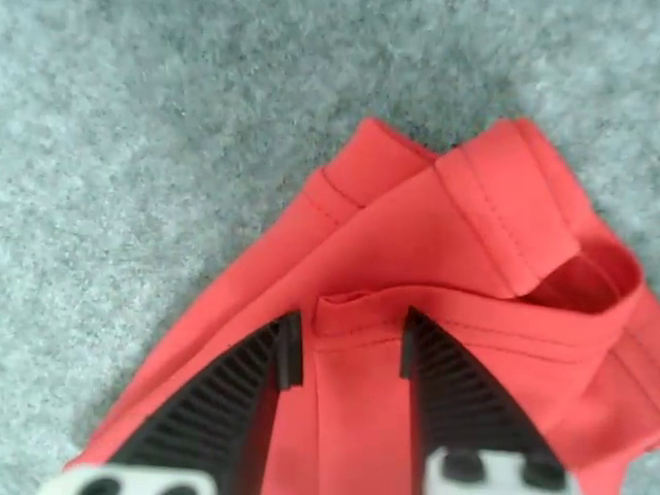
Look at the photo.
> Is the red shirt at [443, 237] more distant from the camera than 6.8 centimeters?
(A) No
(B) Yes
(B)
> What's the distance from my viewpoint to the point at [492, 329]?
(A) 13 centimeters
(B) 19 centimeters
(A)
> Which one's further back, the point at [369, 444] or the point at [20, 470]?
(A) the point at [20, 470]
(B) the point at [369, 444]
(A)
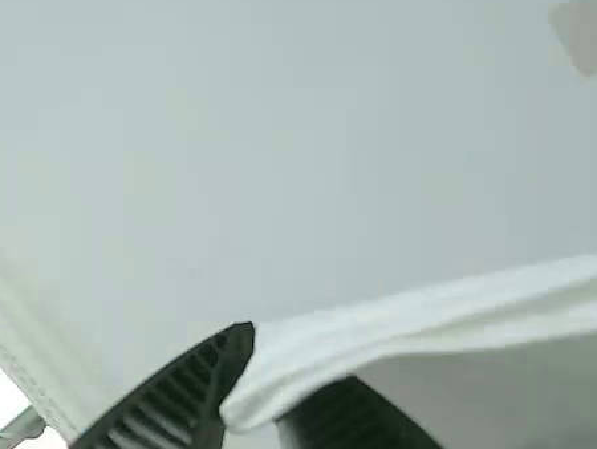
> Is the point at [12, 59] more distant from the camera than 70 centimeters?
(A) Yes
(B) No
(B)
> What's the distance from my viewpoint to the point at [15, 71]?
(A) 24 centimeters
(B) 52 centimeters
(B)
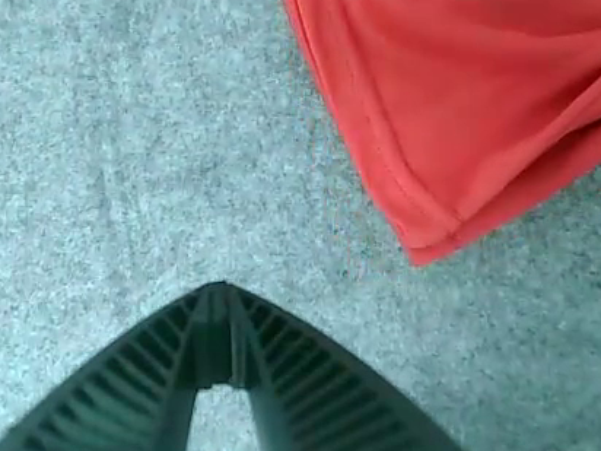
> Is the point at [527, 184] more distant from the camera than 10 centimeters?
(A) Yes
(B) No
(A)
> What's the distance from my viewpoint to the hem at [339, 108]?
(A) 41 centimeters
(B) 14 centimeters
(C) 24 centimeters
(C)
